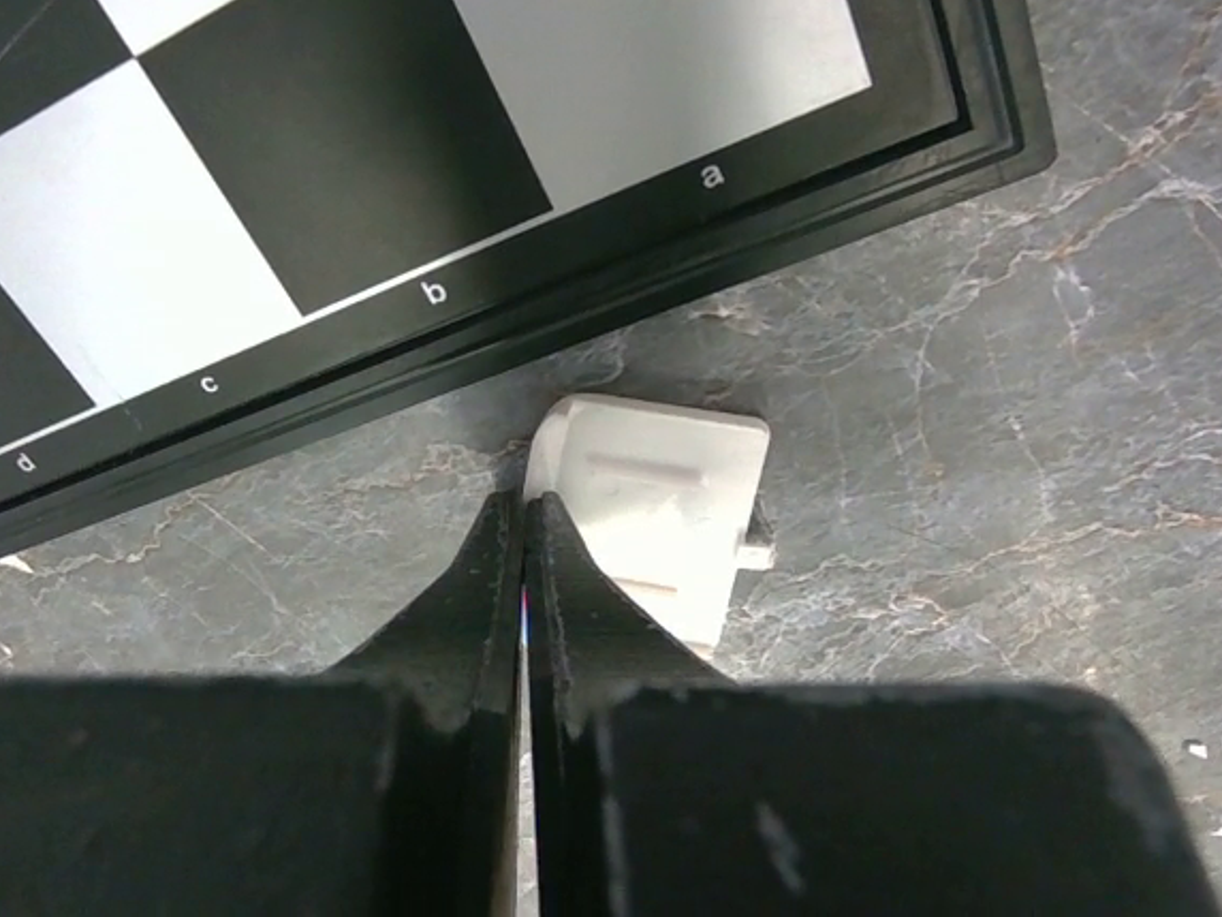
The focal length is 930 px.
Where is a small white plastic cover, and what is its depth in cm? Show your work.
Pixel: (661, 501)
Edges: (526, 485), (742, 539)
Span in the image = sqrt((742 - 526)^2 + (539 - 485)^2) = 223 px
Actual span: about 3.5 cm
Distance = focal length * actual span / span in the image = 930 * 3.5 / 223 = 14.6 cm
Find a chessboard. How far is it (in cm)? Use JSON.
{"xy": [276, 169], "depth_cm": 10.8}
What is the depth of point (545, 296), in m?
0.110
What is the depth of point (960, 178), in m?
0.097
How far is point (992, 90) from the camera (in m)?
0.093
